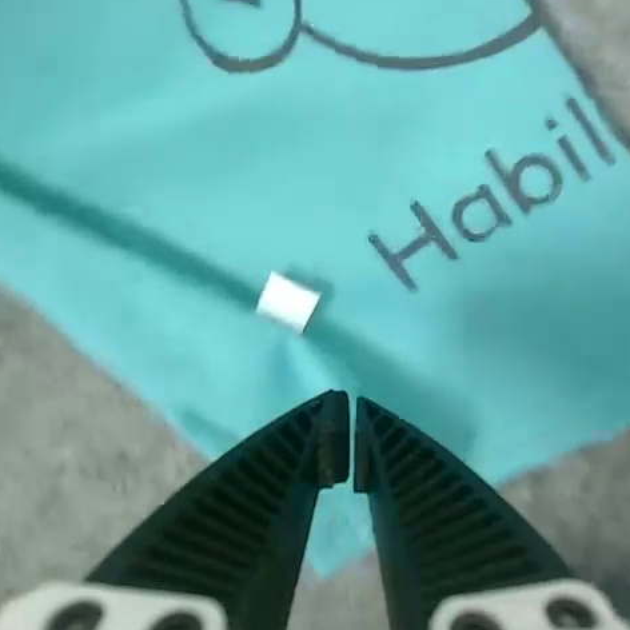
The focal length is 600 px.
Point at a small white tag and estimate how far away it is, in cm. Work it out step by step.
Position in the image: (287, 299)
Edges: (261, 289), (314, 314)
Span in the image = √((314 − 261)² + (314 − 289)²) = 59 px
Actual span ≈ 1.6 cm
Depth = focal length × actual span ÷ span in the image = 600 × 1.6 ÷ 59 = 16.3 cm
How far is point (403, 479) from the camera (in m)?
0.106
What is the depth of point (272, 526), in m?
0.091
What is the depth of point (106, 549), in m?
0.198
